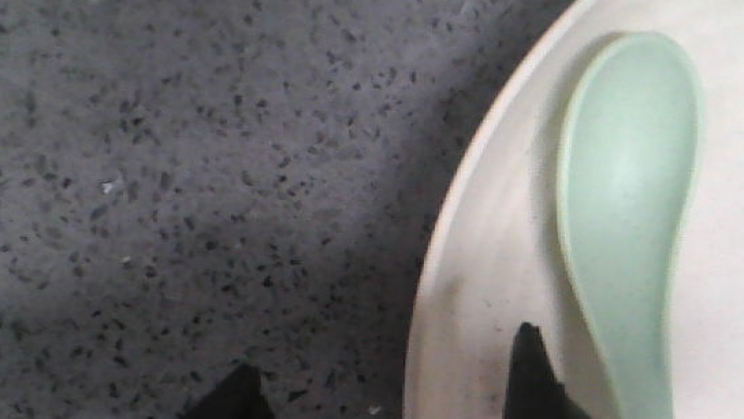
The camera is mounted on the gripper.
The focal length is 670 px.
What length does the grey-green spoon near x=635, y=114 have? Use cm. Just the number.
8.5
Guess how far the grey-green spoon near x=635, y=114 is from the lens. Use cm. Just the number.
16.1
